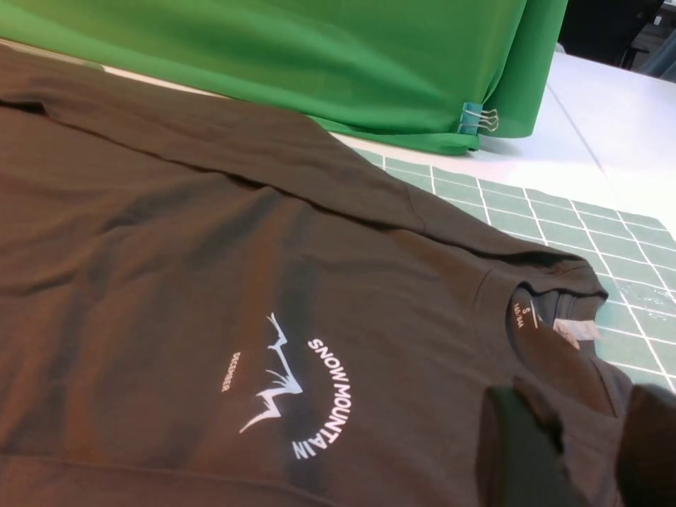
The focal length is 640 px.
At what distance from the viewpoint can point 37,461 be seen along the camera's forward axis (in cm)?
27.0

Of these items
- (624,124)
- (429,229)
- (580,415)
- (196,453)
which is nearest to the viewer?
(196,453)

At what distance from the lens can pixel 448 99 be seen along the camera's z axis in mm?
649

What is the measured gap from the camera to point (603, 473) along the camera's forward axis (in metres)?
0.330

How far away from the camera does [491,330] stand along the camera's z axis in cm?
42.1

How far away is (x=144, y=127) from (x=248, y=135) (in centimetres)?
9.0

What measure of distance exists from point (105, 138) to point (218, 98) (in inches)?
5.94

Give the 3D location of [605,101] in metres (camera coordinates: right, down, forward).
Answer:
(0.407, -0.232, 0.979)

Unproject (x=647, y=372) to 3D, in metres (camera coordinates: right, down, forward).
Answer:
(0.203, 0.078, 0.420)

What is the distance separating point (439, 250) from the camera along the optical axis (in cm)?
48.3

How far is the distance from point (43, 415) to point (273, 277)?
16.6cm

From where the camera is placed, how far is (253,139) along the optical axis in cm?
57.9

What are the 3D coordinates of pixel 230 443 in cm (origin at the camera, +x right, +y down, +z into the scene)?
(-5.0, 8.9, 30.0)

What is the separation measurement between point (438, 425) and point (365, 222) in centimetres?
20.4

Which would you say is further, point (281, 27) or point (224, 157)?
point (281, 27)

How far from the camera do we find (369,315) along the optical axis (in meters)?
0.407

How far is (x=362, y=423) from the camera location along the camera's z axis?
0.330 meters

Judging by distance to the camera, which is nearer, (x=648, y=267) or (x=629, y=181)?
(x=648, y=267)

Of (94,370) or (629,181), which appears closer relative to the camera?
(94,370)

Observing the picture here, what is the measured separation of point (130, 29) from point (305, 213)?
11.78 inches

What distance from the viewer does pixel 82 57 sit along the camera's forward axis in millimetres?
652

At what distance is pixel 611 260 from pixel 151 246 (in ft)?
1.234

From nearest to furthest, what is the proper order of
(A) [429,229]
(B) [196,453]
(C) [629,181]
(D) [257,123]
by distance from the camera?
(B) [196,453], (A) [429,229], (D) [257,123], (C) [629,181]
